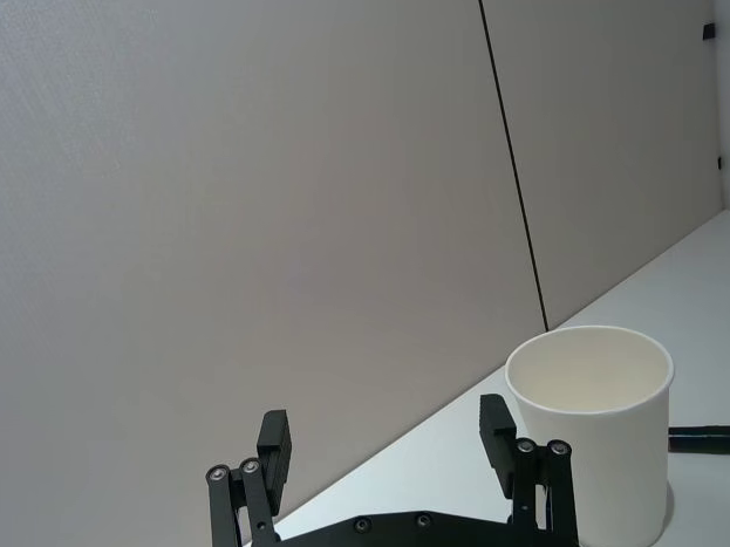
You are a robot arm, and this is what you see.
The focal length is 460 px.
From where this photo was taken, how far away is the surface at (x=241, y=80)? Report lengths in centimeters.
Approximately 32.0 centimeters.
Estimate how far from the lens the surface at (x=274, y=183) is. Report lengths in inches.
13.4 inches, roughly.
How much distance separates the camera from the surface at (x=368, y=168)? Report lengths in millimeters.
About 381 millimeters from the camera.
